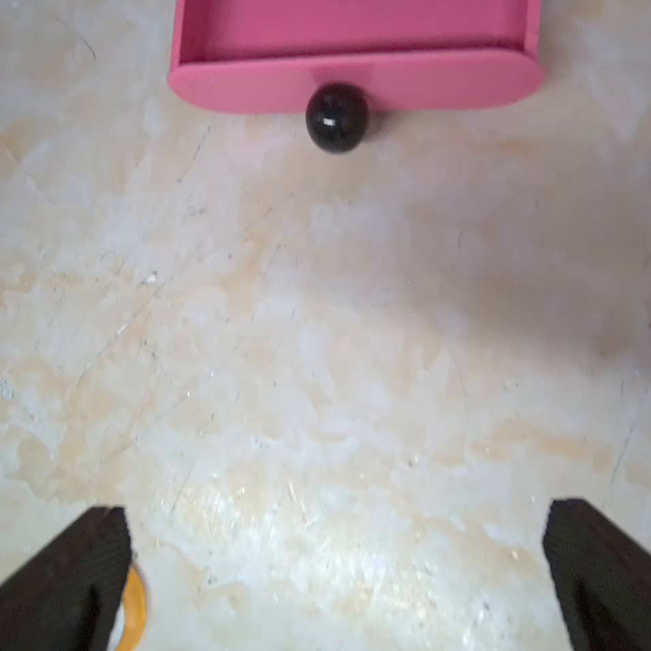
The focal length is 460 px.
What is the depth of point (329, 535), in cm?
22.8
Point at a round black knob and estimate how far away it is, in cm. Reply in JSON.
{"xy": [338, 106], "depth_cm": 21.7}
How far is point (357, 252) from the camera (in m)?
0.24
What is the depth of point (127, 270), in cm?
28.0
